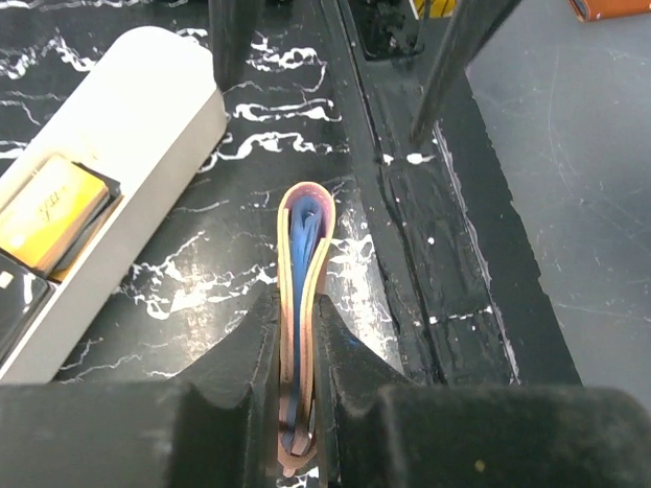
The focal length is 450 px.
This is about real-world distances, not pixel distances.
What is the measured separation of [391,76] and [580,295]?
11.77 inches

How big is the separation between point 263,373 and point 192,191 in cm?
38.4

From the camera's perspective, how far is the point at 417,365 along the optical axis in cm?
41.0

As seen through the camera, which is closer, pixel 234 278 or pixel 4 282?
pixel 4 282

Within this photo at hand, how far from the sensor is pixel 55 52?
481 mm

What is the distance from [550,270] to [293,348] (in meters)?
0.39

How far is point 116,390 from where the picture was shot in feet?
0.10

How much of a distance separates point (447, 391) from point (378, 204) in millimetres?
435

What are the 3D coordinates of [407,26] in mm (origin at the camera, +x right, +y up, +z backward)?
(94, 253, -532)

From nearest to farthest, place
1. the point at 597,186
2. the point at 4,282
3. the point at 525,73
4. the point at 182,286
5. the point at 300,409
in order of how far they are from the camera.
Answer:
the point at 300,409
the point at 4,282
the point at 182,286
the point at 597,186
the point at 525,73

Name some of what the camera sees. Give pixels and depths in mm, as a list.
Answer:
- folded card holder (286, 247): 143 mm
- white tray (150, 89): 438 mm

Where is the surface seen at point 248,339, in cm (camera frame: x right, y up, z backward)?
(-1.7, -2.1, -10.0)

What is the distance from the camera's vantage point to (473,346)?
41.5 cm

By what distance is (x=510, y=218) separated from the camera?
1.504 feet

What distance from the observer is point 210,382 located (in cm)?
7.5

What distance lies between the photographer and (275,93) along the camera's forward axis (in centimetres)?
48.8

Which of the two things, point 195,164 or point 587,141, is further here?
point 587,141

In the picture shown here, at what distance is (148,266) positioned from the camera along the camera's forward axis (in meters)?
0.41
